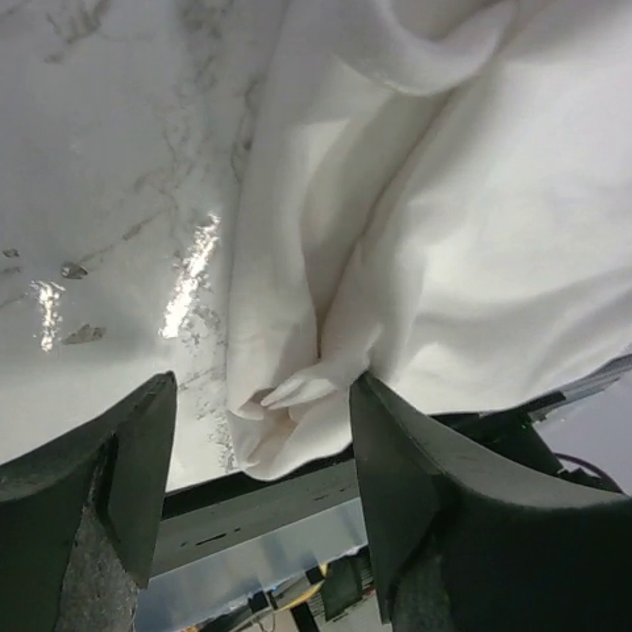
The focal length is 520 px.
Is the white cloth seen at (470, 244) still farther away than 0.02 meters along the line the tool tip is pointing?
yes

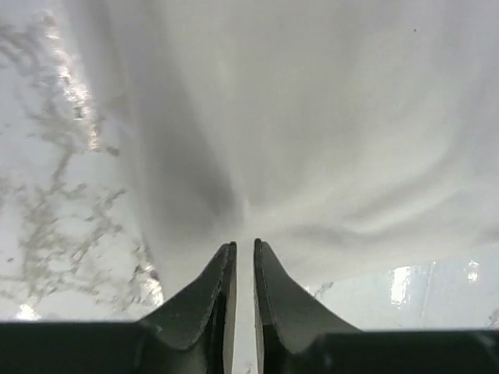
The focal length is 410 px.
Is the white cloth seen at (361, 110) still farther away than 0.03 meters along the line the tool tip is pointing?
yes

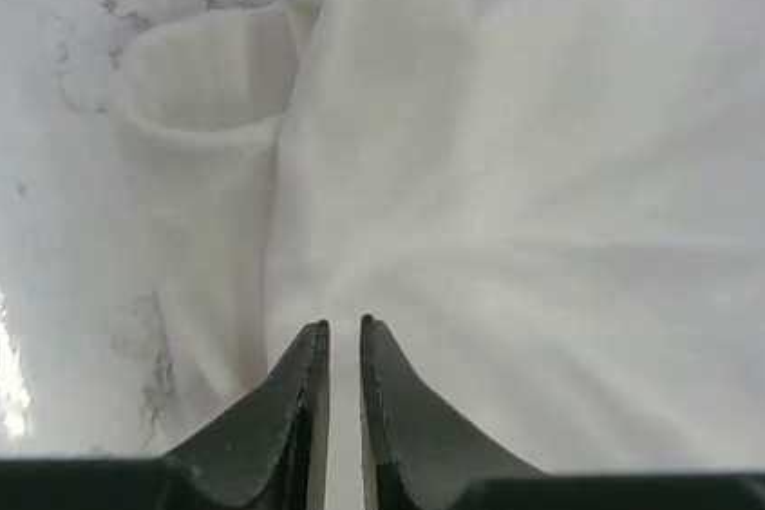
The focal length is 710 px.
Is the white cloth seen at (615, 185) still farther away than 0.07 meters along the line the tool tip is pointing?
no

